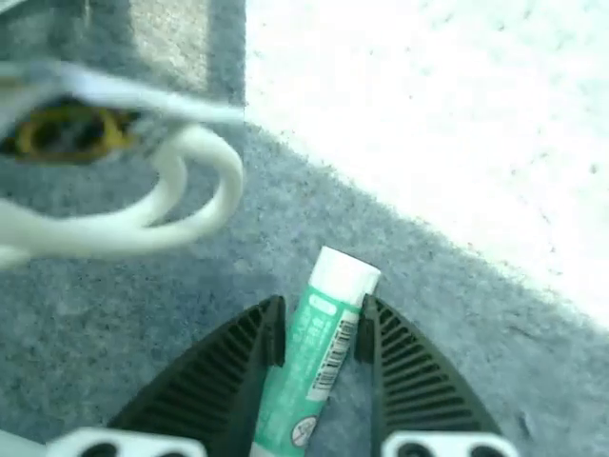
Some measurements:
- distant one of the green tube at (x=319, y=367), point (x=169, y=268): Point (x=169, y=268)
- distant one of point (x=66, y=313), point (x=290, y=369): Point (x=66, y=313)
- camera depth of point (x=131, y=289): 6.2 in
